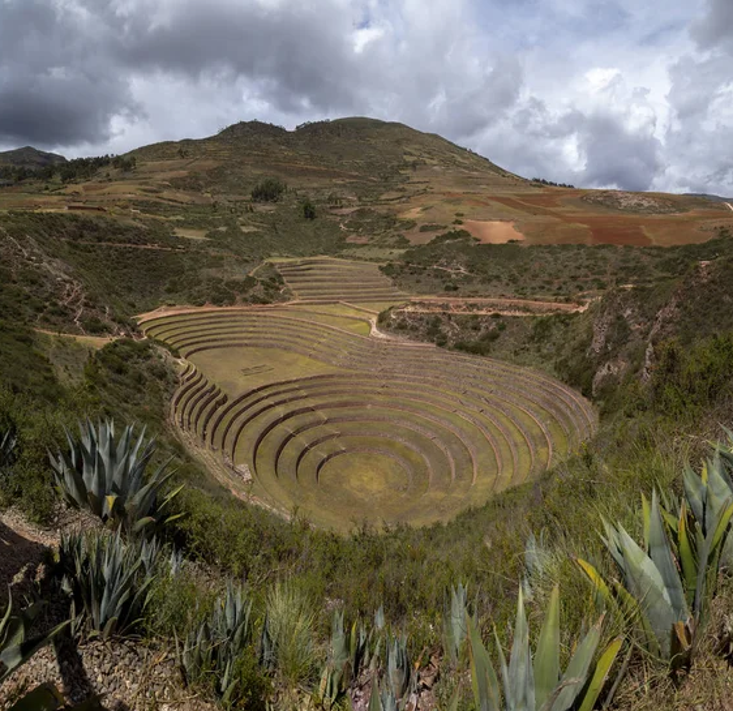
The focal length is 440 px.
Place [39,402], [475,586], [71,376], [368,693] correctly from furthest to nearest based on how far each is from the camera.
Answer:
[71,376] > [39,402] > [475,586] > [368,693]

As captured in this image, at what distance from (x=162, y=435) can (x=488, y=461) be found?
1152 cm

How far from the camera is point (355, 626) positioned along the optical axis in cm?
345

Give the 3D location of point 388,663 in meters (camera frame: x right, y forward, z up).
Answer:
(0.16, 3.18, -2.22)

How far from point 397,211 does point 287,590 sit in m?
65.3

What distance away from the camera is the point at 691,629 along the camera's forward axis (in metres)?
2.42

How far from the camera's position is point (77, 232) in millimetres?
36042

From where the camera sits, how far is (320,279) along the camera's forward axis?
40.6 m

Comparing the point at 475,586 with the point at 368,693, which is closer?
the point at 368,693

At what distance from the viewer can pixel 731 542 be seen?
2.90 metres

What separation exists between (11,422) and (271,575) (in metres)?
4.64

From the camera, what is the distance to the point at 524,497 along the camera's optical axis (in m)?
8.90

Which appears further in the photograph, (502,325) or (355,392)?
(502,325)

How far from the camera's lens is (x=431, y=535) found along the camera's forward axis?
10002 millimetres

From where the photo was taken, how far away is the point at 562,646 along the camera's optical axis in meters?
2.61

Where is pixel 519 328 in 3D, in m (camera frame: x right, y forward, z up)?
(9.08, 26.23, 1.63)

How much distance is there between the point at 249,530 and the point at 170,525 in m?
1.11

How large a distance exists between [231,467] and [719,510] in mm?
14417

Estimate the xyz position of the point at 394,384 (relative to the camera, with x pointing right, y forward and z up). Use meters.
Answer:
(1.46, 23.01, -1.49)

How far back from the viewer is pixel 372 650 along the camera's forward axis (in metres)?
3.63

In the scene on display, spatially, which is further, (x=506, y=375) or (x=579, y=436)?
(x=506, y=375)

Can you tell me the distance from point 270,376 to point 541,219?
43.1 metres

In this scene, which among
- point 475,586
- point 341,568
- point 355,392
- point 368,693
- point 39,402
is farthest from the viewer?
point 355,392
